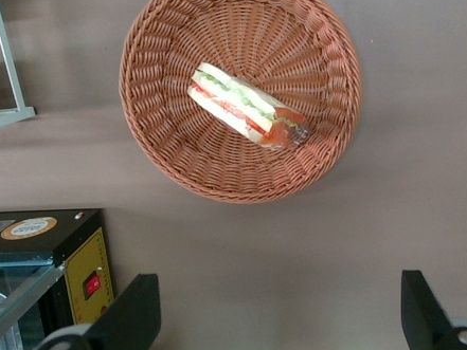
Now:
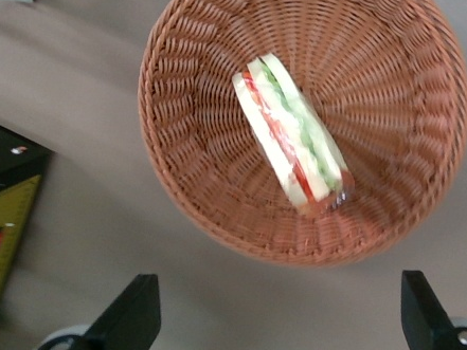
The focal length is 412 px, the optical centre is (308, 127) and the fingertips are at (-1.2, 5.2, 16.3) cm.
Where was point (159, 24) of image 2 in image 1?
[121, 82]
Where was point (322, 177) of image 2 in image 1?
[264, 116]
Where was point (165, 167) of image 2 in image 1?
[176, 172]
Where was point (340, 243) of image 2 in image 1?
[316, 161]
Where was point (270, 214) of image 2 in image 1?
[264, 169]
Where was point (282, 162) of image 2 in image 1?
[238, 122]
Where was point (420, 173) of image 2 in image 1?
[341, 87]
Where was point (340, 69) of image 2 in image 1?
[253, 48]
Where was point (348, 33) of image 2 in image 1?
[245, 22]
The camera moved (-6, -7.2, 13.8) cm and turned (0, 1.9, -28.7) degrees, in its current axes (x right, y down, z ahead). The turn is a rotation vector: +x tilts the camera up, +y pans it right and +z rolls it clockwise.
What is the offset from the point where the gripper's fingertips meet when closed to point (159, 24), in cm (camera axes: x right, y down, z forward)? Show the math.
Match in image 1: (121, 82)
Lens distortion: small
Without the rotation = (121, 82) rotated by (0, -1.9, 28.7) degrees = (150, -8)
Disparity in y = -8 − 24 = -32 px
Pixels from centre = -8 − 127 = -135 px
Depth = (focal length × move down − pixels from centre × move ahead) ÷ disparity = (412 × (-7.2) − (-135) × 13.8) ÷ (-32) = (-2966.4 − (-1863)) ÷ (-32) = -1103.4 ÷ (-32) = 34.5 cm
Right of the camera = (x − centre x) × depth ÷ focal length = (159 − 308) × 34.5 ÷ 412 = -12.5 cm
Down from the camera = (y − centre y) × depth ÷ focal length = (24 − 127) × 34.5 ÷ 412 = -8.6 cm
Offset = (right, down, depth) − fingertips = (-12.5, -8.6, 34.5) − (-1.2, 5.2, 16.3) = (-11.3, -13.8, 18.2) cm
If I closed now, would that point be between the fingertips? no
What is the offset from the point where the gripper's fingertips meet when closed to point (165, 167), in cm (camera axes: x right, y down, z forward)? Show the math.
Match in image 1: (176, 172)
Lens distortion: small
Without the rotation = (176, 172) rotated by (0, -1.9, 28.7) degrees = (156, 99)
Disparity in y = 99 − 167 = -68 px
Pixels from centre = 99 − 127 = -28 px
Depth = (focal length × move down − pixels from centre × move ahead) ÷ disparity = (412 × (-7.2) − (-28) × 13.8) ÷ (-68) = (-2966.4 − (-386.4)) ÷ (-68) = -2580 ÷ (-68) = 37.9 cm
Right of the camera = (x − centre x) × depth ÷ focal length = (165 − 308) × 37.9 ÷ 412 = -13.2 cm
Down from the camera = (y − centre y) × depth ÷ focal length = (167 − 127) × 37.9 ÷ 412 = 3.7 cm
Offset = (right, down, depth) − fingertips = (-13.2, 3.7, 37.9) − (-1.2, 5.2, 16.3) = (-12.0, -1.5, 21.6) cm
If I closed now, would that point be between the fingertips? no
